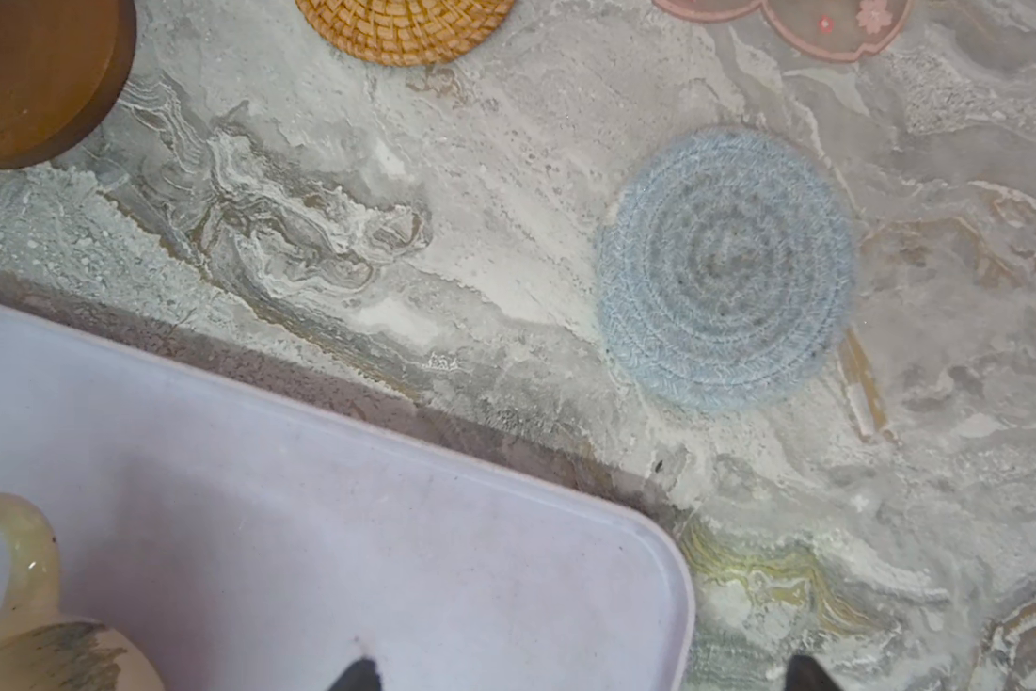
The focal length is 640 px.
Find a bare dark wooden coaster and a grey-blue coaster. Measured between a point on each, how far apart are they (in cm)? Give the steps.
Bare dark wooden coaster: pixel (1, 32), depth ≈ 27.2 cm
Grey-blue coaster: pixel (725, 272), depth ≈ 25.6 cm
Difference in the image plane ≈ 32.2 cm
Depth difference = 27.2 - 25.6 = 1.6 cm
Straight-line distance = √(difference in the image plane² + depth difference²) = √(32.2² + 1.6²) = 32.2 cm
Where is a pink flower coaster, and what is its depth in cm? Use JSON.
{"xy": [841, 17], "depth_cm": 27.0}
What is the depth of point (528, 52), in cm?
27.3
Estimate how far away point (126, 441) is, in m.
0.256
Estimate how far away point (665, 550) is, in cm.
23.7
